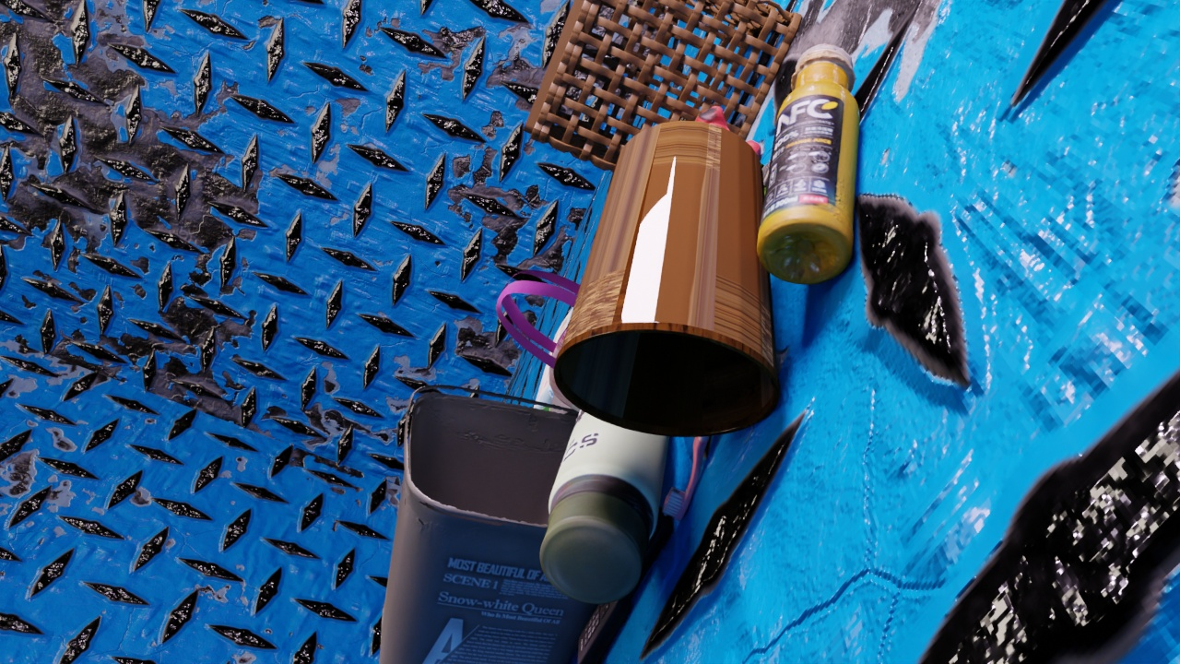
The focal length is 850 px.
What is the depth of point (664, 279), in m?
0.47
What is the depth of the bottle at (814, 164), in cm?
53.1
